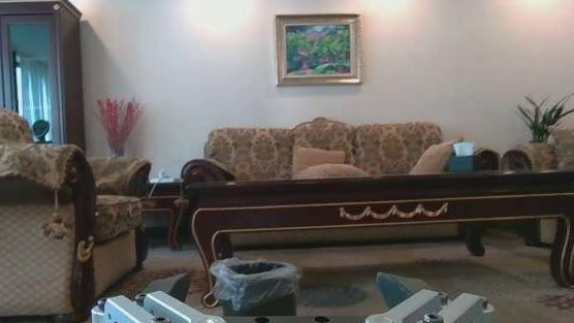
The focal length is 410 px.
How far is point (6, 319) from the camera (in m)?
1.609
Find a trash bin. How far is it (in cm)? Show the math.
Position in the image: (255, 285)
Opposite edges: (215, 286), (297, 286)
Size in the image = 297 − 215 = 82 px
Physical size ≈ 23.3 cm
Depth = focal length × physical size / size in the image = 410 × 23.3 / 82 = 116.5 cm
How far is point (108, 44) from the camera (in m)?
3.817
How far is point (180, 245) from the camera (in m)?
3.098
